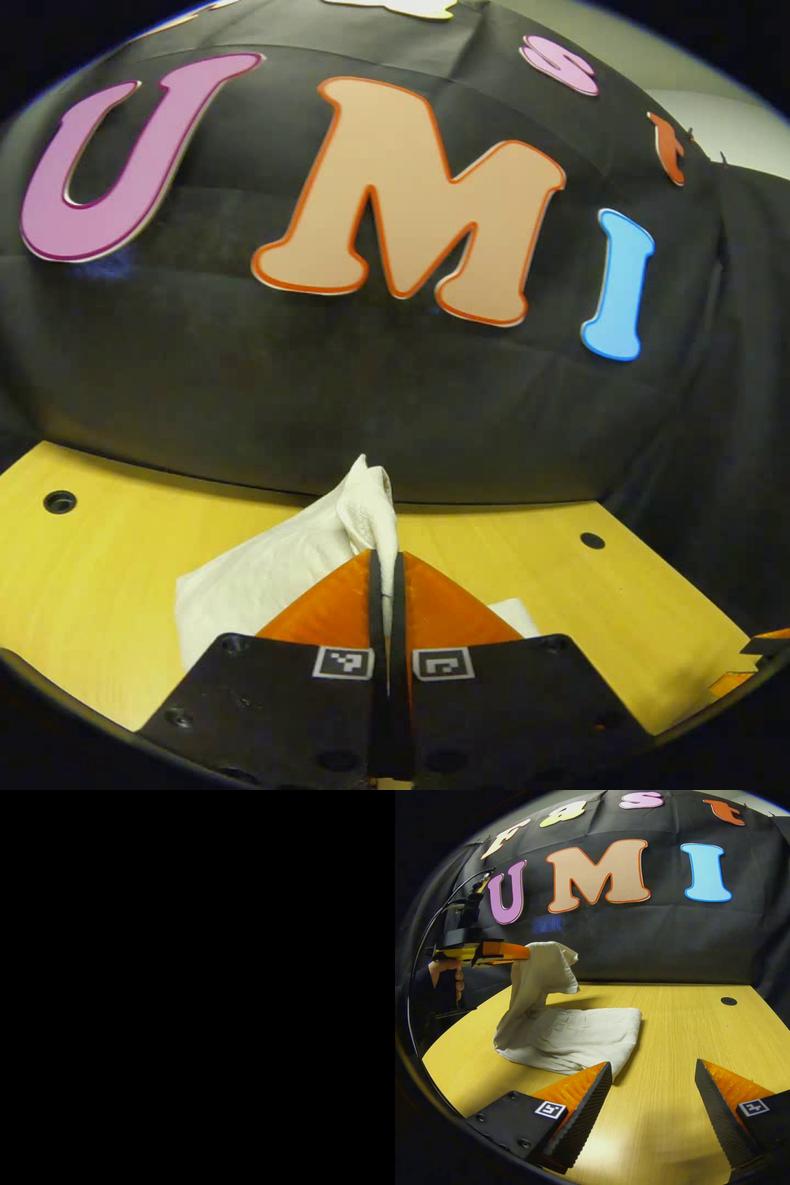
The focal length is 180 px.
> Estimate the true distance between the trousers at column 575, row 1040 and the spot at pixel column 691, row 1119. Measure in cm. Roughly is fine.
The distance is about 29 centimetres.
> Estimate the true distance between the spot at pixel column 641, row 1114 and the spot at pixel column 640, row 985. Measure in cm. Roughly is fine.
The distance is about 54 centimetres.
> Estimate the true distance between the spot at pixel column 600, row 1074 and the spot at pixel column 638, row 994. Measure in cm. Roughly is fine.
The distance is about 51 centimetres.
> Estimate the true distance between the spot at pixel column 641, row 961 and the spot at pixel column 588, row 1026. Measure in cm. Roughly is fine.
The distance is about 34 centimetres.
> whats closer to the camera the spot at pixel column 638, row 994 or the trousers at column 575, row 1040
It's the trousers at column 575, row 1040.
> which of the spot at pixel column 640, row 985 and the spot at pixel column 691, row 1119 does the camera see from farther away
The spot at pixel column 640, row 985 is more distant.
